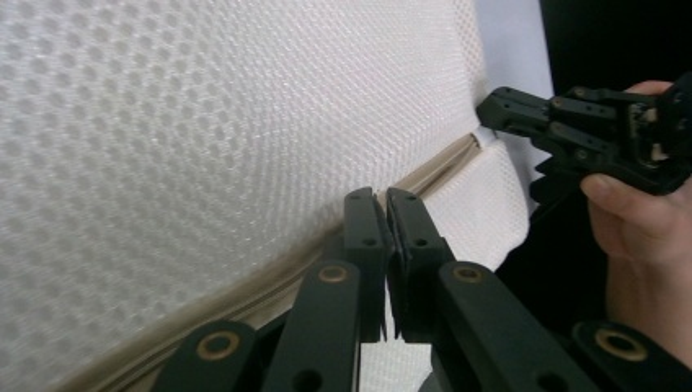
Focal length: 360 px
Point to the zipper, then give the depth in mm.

(x=286, y=278), 104 millimetres

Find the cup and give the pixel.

Not in view.

